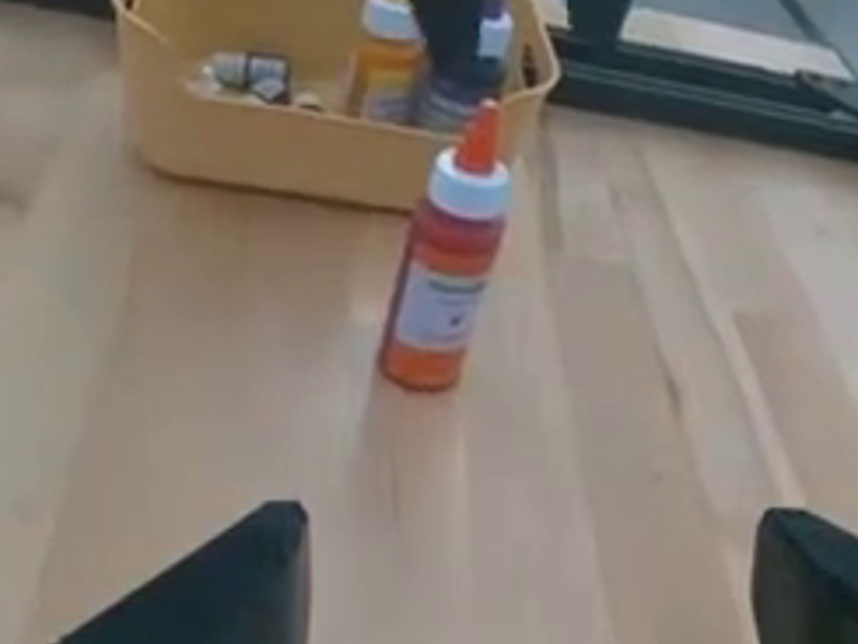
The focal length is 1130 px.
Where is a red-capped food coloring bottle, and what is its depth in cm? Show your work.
Location: (453, 243)
Edge pixels: (409, 388), (494, 103)
Apparent size = sqrt((494 - 409)^2 + (388 - 103)^2) = 297 px
True size: about 11.7 cm
Depth = focal length * true size / apparent size = 1130 * 11.7 / 297 = 44.5 cm
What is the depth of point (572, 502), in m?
0.429
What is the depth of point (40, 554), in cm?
35.5
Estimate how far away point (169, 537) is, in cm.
37.3
